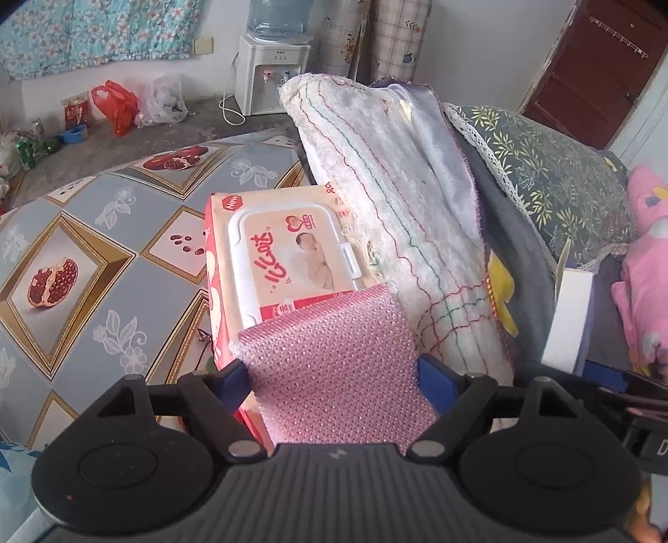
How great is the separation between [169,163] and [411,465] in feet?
1.194

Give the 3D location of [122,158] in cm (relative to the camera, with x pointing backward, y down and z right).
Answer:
(-91.6, -49.2, -84.3)

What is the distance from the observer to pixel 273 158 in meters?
0.332

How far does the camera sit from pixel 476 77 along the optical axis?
152.1 cm

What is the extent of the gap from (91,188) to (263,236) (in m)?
0.245

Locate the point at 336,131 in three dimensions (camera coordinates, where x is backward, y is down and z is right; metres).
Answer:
(-0.254, -0.138, -0.003)

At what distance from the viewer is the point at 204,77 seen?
1.120m

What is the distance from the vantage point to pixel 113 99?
2.880 ft

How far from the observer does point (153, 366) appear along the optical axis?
0.186 m

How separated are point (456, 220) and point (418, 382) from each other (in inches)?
5.99

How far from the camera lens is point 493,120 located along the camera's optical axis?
349mm

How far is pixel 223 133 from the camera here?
1.100 m

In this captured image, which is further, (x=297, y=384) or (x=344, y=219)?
(x=344, y=219)

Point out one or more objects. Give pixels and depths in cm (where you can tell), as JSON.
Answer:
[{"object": "grey blanket", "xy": [513, 250], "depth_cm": 25.6}, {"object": "pink mesh sponge", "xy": [334, 363]}, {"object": "folded white towel", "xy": [388, 188], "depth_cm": 22.3}, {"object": "pink plush", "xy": [646, 267]}, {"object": "green leaf-print pillow", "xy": [555, 179], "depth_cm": 33.3}, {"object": "water dispenser", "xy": [272, 75]}]

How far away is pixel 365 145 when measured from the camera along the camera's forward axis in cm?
24.6

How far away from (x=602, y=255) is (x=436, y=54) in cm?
157.8

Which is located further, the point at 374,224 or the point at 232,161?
the point at 232,161

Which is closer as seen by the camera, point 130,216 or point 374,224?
point 374,224
